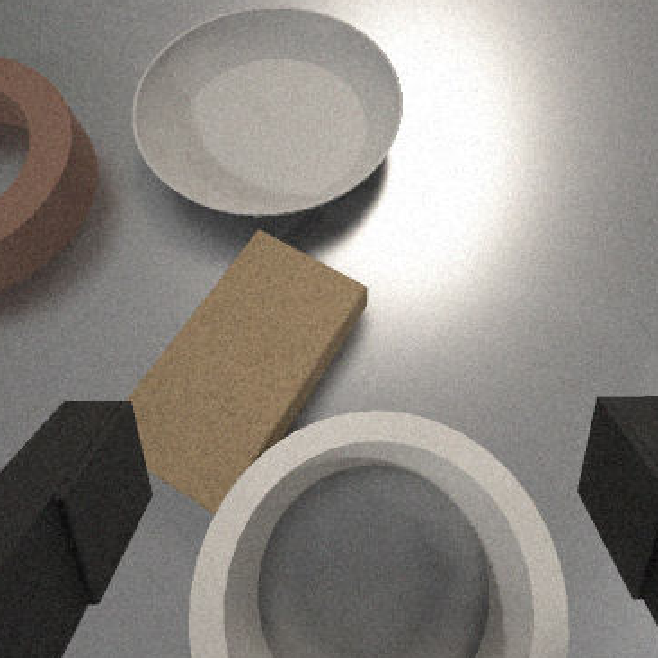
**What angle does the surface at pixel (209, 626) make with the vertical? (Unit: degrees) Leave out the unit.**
90

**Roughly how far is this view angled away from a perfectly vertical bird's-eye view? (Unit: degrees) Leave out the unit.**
22

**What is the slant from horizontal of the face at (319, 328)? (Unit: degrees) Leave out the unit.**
0

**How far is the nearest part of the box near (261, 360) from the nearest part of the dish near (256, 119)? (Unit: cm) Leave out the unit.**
0.6

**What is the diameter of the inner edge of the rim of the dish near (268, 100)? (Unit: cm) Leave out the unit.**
11.3

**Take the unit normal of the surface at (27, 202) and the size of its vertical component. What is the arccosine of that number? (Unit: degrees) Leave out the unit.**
1

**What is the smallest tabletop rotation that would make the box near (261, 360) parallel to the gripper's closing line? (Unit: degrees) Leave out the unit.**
59

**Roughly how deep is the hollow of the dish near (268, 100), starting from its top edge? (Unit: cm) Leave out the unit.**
1.6

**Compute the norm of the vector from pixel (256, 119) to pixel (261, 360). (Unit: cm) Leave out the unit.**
12.4

